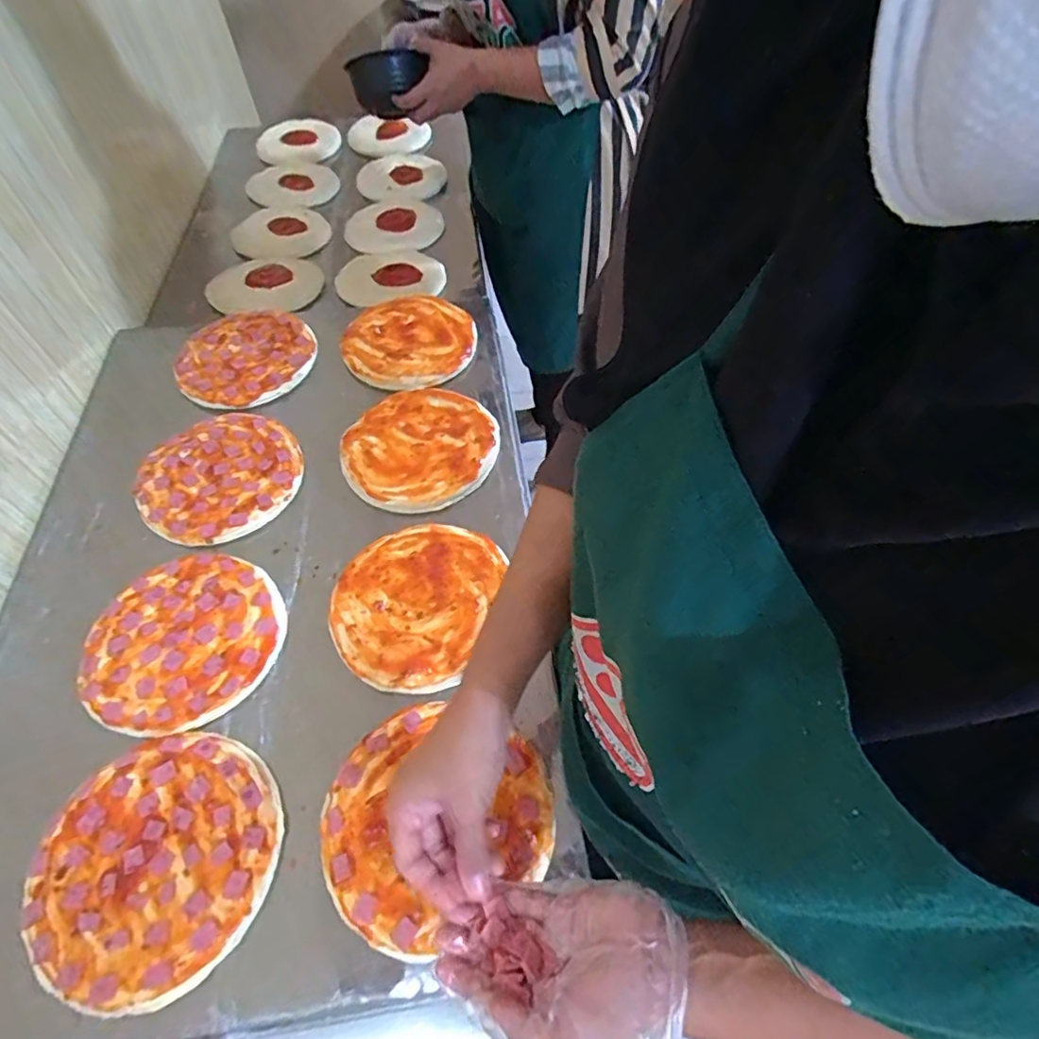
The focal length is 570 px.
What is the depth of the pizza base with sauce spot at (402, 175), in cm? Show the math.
Endpoints: (356, 178), (448, 176)
Physical span ≈ 21.6 cm
Span in the image = √((448 - 356)² + (178 - 176)²) = 92 px
Distance = focal length × physical span / span in the image = 570 × 21.6 / 92 = 133.8 cm
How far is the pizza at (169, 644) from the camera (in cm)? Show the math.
Endpoints: (84, 642), (283, 642)
Physical span ≈ 21.1 cm
Span in the image = 283 - 84 = 199 px
Distance = focal length × physical span / span in the image = 570 × 21.1 / 199 = 60.4 cm
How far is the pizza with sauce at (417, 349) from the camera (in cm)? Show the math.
Endpoints: (340, 343), (476, 343)
Physical span ≈ 20.8 cm
Span in the image = 476 - 340 = 136 px
Distance = focal length × physical span / span in the image = 570 × 20.8 / 136 = 87.2 cm
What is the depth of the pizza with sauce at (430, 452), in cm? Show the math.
Endpoints: (339, 449), (499, 449)
Physical span ≈ 21.2 cm
Span in the image = 499 - 339 = 160 px
Distance = focal length × physical span / span in the image = 570 × 21.2 / 160 = 75.5 cm
